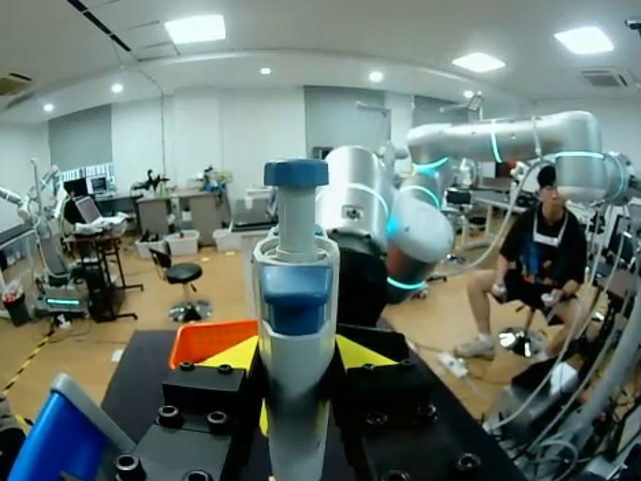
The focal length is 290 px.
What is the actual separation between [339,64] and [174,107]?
286.8 cm

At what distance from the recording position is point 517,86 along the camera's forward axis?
3920 mm

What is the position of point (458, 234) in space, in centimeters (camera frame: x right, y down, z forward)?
(207.2, -7.5, 400.9)

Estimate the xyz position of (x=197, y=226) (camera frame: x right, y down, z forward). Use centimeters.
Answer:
(-164.3, -18.5, 364.8)

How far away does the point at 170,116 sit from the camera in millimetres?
4385

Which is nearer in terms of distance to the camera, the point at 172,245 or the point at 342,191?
the point at 342,191

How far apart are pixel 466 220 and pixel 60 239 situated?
4.61 meters

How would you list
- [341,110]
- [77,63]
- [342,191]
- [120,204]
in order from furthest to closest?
[341,110] → [120,204] → [77,63] → [342,191]

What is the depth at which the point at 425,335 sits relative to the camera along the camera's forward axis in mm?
1895

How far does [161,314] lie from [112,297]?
69.5cm

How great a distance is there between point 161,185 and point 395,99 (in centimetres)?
481.0

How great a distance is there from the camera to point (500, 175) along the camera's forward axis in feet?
19.52

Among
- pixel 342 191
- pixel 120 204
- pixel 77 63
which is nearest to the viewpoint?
pixel 342 191

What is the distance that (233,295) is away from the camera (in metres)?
2.49

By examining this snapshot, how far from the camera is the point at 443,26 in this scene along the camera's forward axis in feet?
7.58

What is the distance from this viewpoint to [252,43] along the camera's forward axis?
2.87m

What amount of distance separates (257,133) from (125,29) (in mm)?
3150

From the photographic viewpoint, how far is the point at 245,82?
4.33 meters

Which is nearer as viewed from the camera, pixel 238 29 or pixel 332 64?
pixel 238 29

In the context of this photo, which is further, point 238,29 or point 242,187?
point 242,187

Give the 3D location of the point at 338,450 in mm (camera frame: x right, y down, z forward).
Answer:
(37, 337, 378)

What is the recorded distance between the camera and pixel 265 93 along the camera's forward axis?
4.65 metres

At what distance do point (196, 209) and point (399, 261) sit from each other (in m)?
3.67
